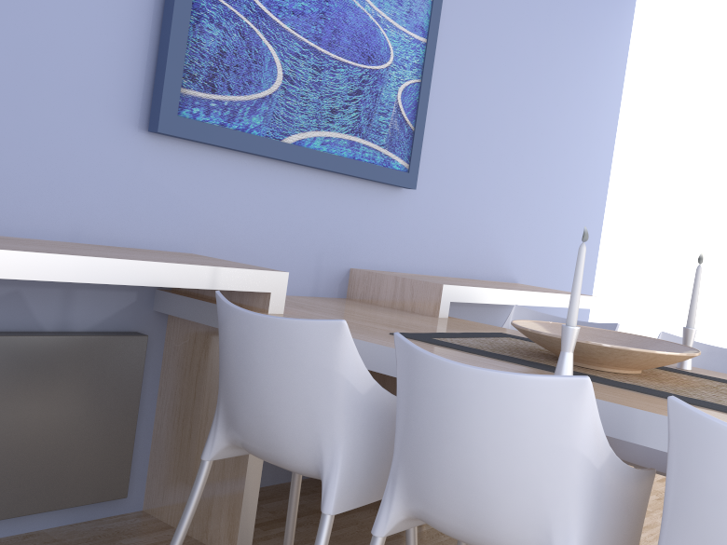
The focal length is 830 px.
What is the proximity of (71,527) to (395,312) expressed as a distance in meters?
1.24

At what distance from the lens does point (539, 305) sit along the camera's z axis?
353cm

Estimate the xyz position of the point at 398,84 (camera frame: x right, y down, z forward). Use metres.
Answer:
(0.14, -0.74, 3.25)

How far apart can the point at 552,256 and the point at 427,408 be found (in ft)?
10.1

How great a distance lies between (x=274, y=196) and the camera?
9.65 ft

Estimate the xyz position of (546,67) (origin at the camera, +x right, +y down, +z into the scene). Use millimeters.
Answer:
(938, -1051, 4187)

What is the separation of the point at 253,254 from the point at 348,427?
1205 mm

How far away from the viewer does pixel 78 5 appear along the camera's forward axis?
2322 millimetres

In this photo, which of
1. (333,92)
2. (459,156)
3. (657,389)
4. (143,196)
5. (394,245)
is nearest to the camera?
(657,389)

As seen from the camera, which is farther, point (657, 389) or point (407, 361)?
point (657, 389)

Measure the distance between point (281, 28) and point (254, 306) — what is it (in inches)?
38.7

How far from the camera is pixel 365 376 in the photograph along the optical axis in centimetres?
184

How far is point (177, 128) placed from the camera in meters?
2.52

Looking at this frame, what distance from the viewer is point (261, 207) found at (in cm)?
290

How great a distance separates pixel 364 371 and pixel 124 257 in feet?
2.25

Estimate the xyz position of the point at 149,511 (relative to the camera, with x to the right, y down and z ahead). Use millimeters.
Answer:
(-680, 764, 2680)

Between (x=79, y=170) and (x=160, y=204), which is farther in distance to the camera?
(x=160, y=204)

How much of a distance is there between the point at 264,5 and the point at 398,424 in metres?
1.61

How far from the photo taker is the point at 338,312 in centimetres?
268

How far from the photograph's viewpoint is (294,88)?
2850mm

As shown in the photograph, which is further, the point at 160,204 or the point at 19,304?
the point at 160,204

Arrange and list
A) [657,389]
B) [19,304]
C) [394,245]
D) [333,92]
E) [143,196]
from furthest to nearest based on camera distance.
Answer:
[394,245], [333,92], [143,196], [19,304], [657,389]

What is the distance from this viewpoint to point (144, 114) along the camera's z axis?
2518mm
